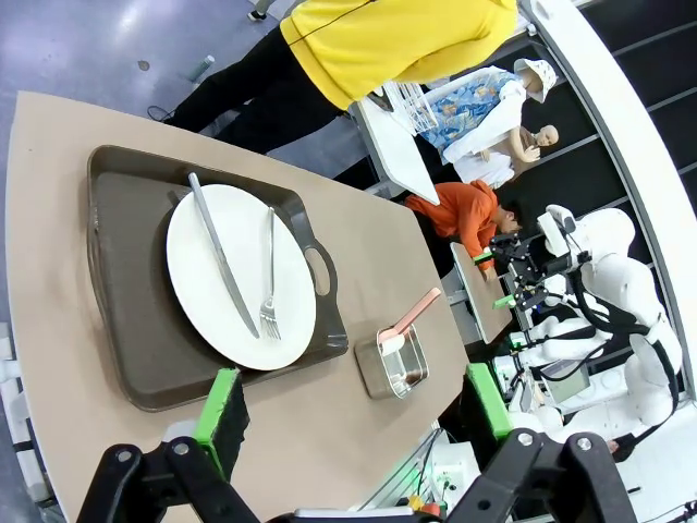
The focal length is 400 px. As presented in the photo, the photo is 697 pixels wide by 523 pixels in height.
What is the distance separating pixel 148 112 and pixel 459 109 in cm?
160.6

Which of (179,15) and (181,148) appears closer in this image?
(181,148)

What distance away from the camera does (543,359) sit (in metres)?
1.957

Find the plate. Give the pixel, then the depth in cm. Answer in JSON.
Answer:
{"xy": [202, 288], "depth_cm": 43.6}

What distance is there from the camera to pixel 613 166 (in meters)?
3.758

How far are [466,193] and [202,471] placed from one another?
2.522 m

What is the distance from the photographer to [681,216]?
3.234 metres

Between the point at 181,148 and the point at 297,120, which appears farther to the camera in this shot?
the point at 297,120

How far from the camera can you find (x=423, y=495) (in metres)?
0.957

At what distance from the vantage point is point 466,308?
90.45 inches

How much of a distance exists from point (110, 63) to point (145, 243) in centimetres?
154.6

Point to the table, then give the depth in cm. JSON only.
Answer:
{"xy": [43, 271], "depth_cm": 28.7}

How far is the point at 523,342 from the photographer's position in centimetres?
264.0

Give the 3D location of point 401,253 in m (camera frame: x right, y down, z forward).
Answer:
(0.144, -0.038, 1.057)

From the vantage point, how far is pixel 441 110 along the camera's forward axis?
2.106 meters

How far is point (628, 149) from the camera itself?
3515 millimetres

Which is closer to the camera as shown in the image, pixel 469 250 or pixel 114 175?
pixel 114 175

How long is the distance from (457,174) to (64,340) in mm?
3062

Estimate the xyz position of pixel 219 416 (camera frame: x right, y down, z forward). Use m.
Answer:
(-0.040, 0.046, 0.112)
